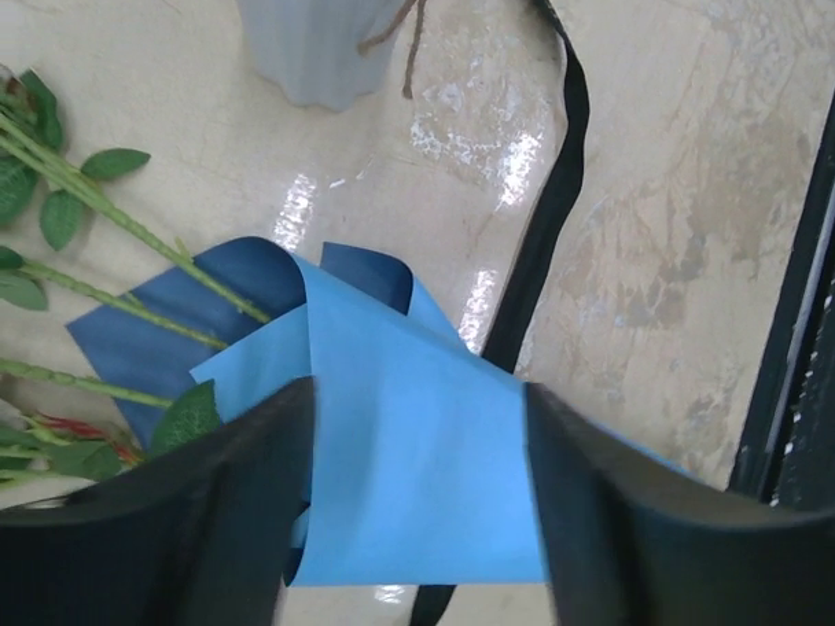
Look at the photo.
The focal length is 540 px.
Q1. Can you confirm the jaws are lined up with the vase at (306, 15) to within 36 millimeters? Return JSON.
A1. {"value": false}

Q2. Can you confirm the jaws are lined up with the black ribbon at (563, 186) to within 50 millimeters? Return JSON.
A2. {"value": false}

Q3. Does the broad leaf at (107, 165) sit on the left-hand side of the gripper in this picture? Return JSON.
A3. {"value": true}

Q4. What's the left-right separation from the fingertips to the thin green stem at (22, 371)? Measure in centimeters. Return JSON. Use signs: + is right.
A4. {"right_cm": -20.6}

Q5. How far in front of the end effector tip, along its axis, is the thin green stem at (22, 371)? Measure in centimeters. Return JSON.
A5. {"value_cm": 7.2}

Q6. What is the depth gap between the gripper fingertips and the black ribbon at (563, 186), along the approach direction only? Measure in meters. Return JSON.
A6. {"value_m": 0.202}

